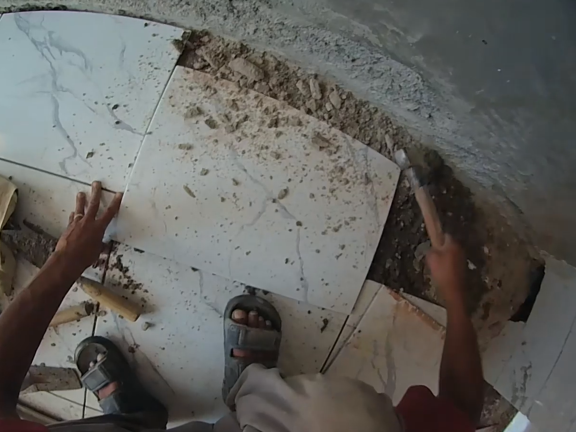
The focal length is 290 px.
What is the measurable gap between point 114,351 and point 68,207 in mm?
303

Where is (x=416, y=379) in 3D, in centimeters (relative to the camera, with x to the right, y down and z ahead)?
(39.1, 44.2, 68.6)

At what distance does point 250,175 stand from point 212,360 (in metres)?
0.375

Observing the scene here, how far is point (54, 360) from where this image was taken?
0.420m

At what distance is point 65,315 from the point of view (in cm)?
40.4

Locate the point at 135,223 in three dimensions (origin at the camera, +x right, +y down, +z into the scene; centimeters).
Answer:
(-25.9, 0.9, 45.5)

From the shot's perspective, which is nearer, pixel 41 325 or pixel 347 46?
pixel 41 325

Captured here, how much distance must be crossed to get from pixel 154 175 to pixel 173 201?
58 millimetres

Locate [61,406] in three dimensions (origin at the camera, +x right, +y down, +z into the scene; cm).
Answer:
(-51.3, 43.9, 41.7)

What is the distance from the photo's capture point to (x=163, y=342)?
494 mm

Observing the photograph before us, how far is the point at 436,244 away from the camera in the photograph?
0.515 meters

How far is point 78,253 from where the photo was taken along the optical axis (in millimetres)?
343

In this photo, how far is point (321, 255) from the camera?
56.6 cm

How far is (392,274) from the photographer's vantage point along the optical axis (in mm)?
642

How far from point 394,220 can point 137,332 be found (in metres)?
0.596

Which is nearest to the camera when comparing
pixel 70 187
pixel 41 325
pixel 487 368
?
pixel 41 325

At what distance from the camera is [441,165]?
66.7 centimetres

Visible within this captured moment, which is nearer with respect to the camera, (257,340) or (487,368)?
(257,340)

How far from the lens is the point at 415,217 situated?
26.43 inches

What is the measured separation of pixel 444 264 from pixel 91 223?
23.97 inches

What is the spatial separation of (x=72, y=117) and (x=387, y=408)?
632 mm

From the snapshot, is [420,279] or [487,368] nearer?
[420,279]

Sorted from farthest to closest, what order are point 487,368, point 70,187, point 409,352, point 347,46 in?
point 487,368 → point 409,352 → point 70,187 → point 347,46
